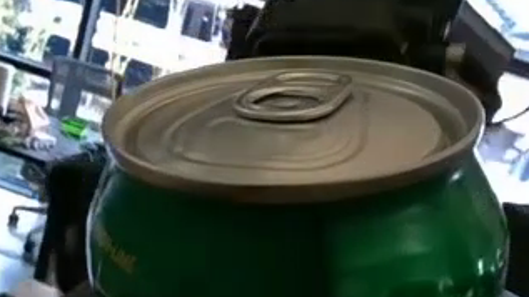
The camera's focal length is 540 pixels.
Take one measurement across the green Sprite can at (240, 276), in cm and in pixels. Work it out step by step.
Actual size ≈ 5.4 cm
Edges: (90, 276), (503, 276)
Apparent size = 503 − 90 = 413 px
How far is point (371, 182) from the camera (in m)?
0.062
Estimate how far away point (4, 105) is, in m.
2.353
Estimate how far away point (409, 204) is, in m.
0.064
